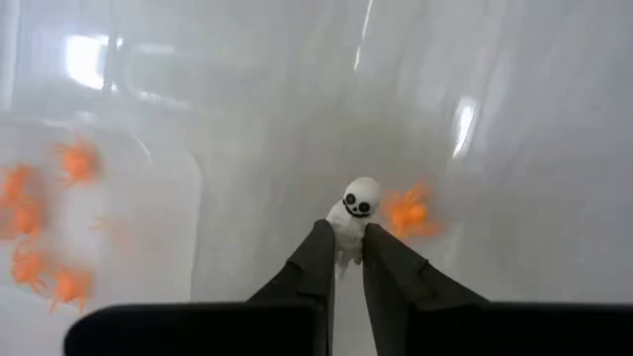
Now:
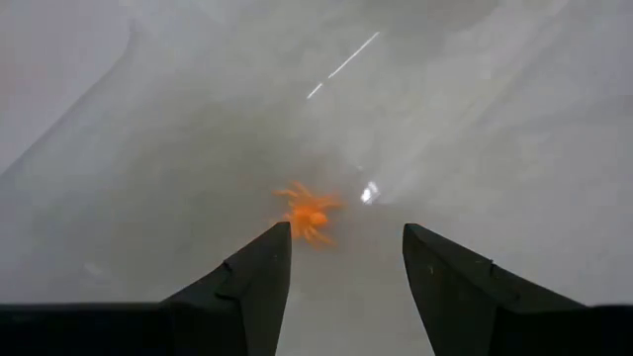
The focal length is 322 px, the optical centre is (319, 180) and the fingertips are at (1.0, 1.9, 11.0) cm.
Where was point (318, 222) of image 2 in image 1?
[419, 215]
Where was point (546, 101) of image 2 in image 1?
out of view
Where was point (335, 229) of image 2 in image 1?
[439, 212]
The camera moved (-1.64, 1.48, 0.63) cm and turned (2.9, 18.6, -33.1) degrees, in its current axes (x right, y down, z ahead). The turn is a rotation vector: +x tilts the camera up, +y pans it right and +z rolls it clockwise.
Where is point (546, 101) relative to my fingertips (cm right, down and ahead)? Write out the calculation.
Match in image 1: out of view, so can't triangulate
Estimated depth ≈ 16.0 cm
Right of the camera ≈ 11.5 cm
Down from the camera ≈ -4.0 cm
Offset = (right, down, depth) - fingertips = (11.5, -4.0, 16.0) - (1.0, 1.9, 11.0) = (10.5, -5.9, 5.0) cm
Would the fingertips close on that exact spot? no
